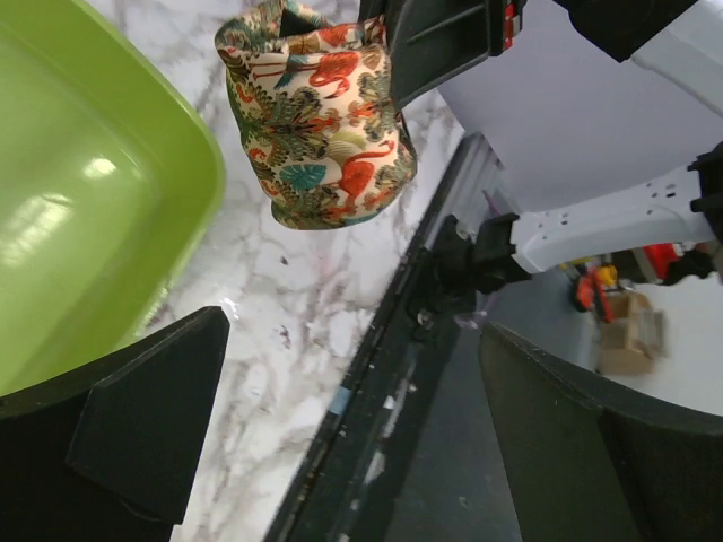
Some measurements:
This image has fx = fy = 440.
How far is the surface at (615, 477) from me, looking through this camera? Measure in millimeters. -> 70
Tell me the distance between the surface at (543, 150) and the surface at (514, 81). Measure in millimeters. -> 138
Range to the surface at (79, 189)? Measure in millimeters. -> 356
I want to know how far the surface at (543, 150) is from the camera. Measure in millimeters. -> 784
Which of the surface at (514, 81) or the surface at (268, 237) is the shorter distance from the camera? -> surface at (268, 237)
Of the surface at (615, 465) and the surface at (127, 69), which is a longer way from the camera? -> surface at (127, 69)
